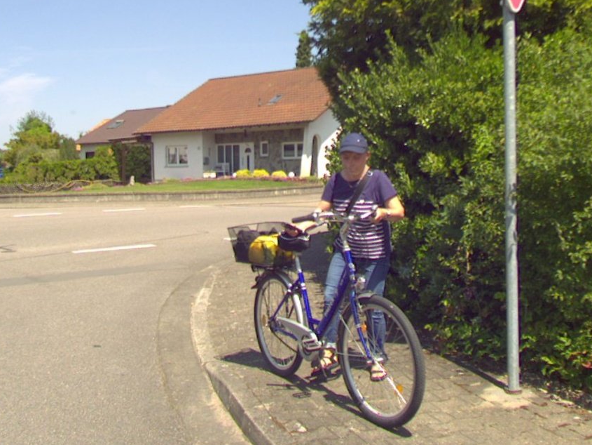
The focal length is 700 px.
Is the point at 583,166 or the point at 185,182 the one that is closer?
the point at 583,166

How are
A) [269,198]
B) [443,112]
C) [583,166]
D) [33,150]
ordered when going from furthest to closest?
[33,150]
[269,198]
[443,112]
[583,166]

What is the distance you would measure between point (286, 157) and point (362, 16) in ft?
114

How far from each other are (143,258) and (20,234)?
5.06 m

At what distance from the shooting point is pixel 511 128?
452cm

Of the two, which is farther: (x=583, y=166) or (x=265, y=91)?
(x=265, y=91)

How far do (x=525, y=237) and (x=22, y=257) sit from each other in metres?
8.60

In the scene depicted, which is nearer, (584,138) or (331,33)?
(584,138)

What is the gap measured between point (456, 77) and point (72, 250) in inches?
325

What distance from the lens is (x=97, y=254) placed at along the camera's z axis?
11218mm

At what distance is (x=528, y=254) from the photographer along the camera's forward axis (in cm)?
446

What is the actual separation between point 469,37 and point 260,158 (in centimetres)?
3670

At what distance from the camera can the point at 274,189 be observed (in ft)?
118

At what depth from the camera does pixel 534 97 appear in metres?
5.56

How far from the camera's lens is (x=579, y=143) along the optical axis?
14.0ft

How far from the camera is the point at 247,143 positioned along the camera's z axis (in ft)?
141

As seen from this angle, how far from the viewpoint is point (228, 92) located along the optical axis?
48111 millimetres

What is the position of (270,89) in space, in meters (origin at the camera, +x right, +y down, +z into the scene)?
(-1.71, -8.54, 45.57)

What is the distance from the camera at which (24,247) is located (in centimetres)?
1220

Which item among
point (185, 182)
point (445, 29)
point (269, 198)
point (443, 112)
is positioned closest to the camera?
point (443, 112)

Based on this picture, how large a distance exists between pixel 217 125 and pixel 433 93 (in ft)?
122

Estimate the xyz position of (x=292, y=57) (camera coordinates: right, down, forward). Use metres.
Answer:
(-0.36, -16.44, 70.63)

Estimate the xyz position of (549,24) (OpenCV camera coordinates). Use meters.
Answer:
(2.50, -1.91, 7.01)
